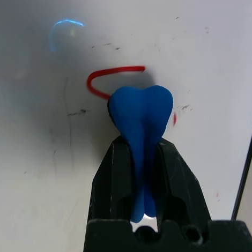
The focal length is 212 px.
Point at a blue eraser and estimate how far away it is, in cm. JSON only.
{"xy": [140, 114], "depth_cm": 10.8}
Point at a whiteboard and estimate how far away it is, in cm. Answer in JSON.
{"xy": [19, 161], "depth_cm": 12.9}
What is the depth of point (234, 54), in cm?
13.9
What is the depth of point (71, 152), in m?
0.134
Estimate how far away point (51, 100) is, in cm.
12.4
